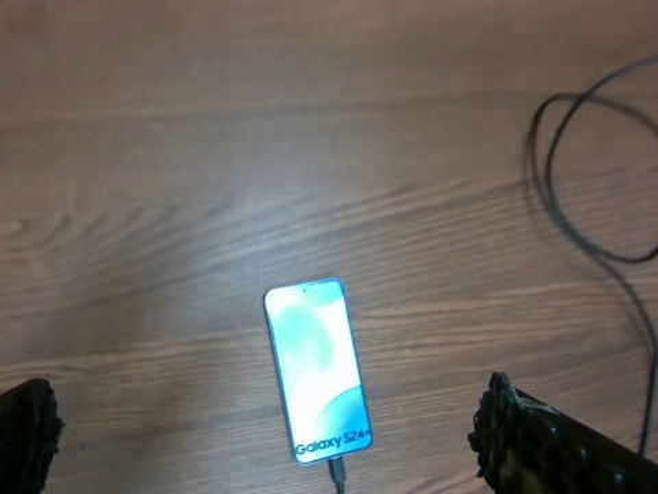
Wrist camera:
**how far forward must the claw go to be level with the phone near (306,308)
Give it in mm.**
approximately 275 mm

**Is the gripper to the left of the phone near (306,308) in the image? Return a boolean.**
true

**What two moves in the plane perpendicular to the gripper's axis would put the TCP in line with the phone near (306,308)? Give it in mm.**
right: 29 mm / down: 159 mm

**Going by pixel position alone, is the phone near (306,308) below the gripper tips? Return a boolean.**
false

